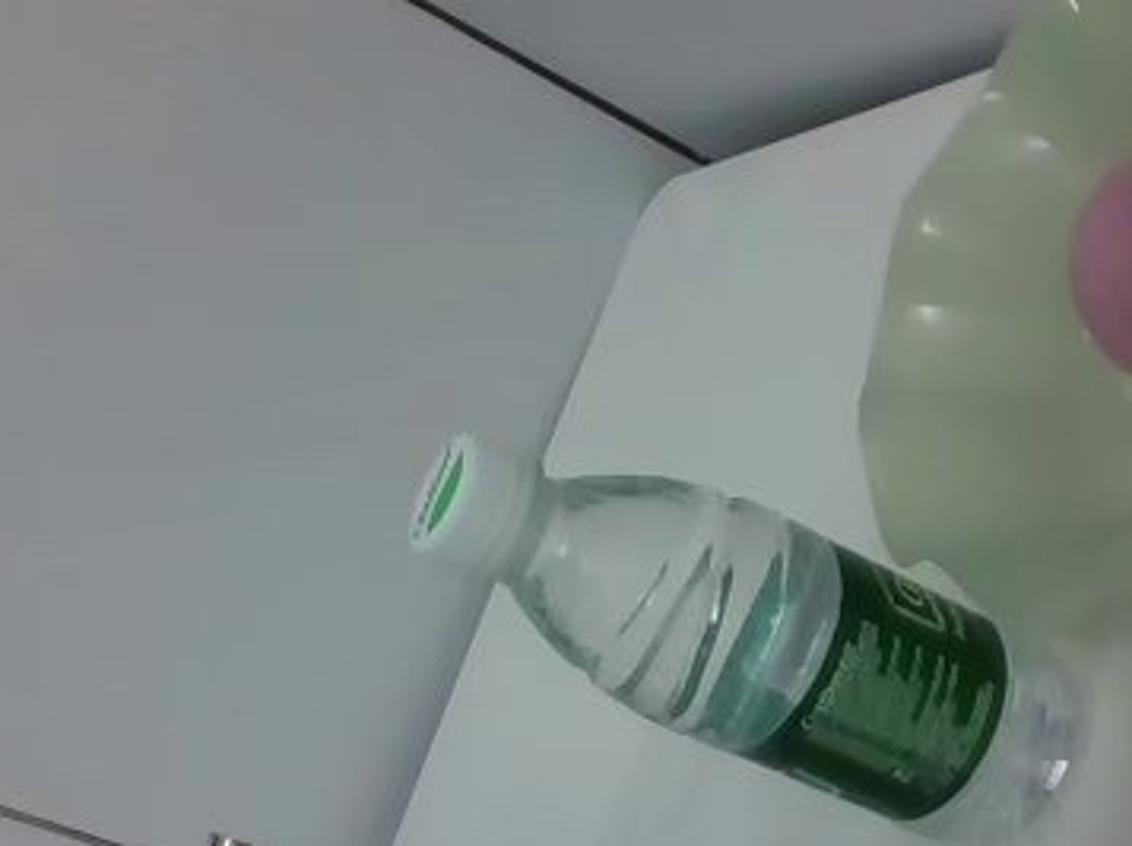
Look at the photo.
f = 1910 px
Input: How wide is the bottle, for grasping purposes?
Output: 5.8 centimeters
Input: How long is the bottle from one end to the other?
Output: 17.8 centimeters
